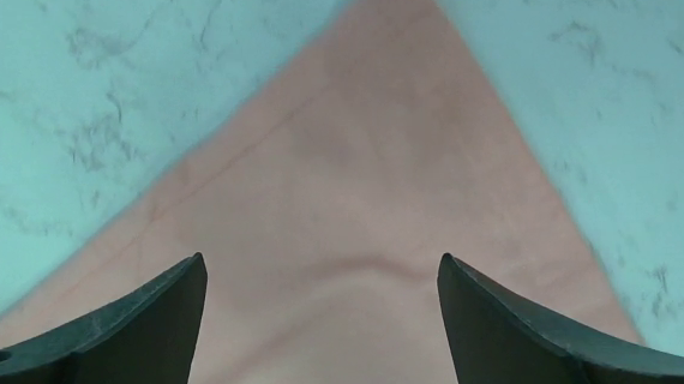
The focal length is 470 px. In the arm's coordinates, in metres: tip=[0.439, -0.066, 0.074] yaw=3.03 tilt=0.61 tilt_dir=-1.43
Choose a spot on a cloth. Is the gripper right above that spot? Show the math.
Cloth: at (378, 160)
Going straight down, the gripper lands at: (347, 208)
Error right in the picture ≈ 0.014 m
Error up in the picture ≈ 0.023 m
Picture right, in the arm's axes = (cos(yaw), sin(yaw)) = (cos(3.03), sin(3.03)) = (-0.994, 0.111)
Picture up, in the arm's axes = (-sin(yaw), cos(yaw)) = (-0.111, -0.994)
Move = error right · picture right + error up · picture up = 0.014 · (-0.994, 0.111) + 0.023 · (-0.111, -0.994) = (-0.016, -0.021) m
New position = tip + move = (0.439, -0.066) + (-0.016, -0.021) = (0.423, -0.087) m
Distance to move = √((-0.016)² + (-0.021)²) = 0.026 m
Lined up (within 0.02 m)? 0.026 ≥ 0.02, so no
